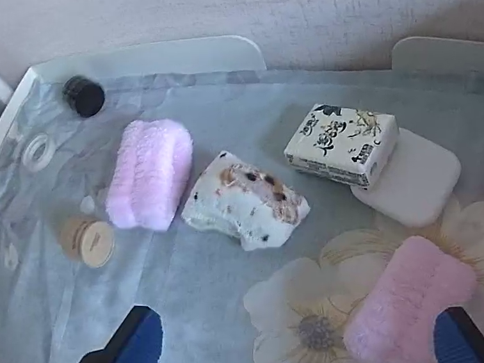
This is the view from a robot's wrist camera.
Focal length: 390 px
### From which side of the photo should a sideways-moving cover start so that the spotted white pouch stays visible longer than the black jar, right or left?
left

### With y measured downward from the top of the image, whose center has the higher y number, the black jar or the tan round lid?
the tan round lid

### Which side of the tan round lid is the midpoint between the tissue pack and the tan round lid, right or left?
right

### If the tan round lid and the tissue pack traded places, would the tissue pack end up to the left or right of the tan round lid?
left

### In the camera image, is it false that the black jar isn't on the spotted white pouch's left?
yes

